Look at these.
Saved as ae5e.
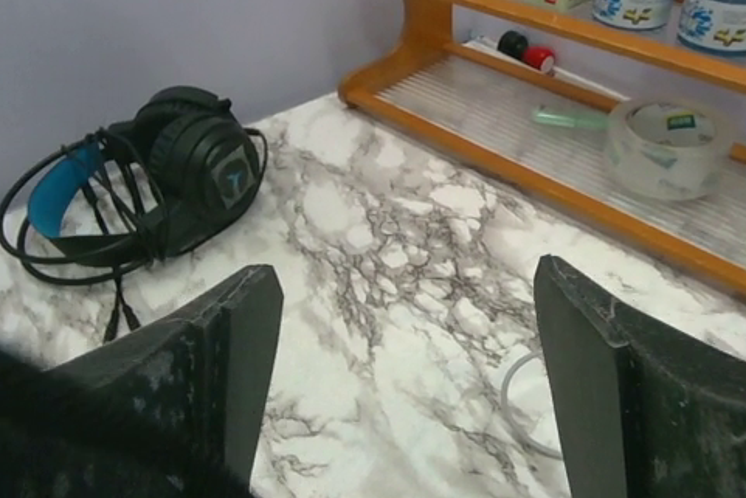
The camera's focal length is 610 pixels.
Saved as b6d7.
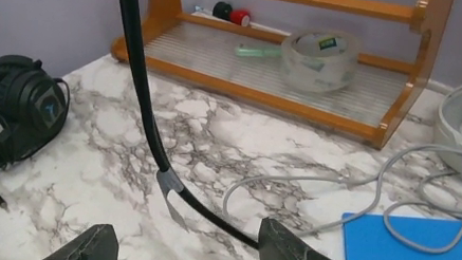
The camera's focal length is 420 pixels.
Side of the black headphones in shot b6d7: left.
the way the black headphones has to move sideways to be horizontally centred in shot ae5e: right.
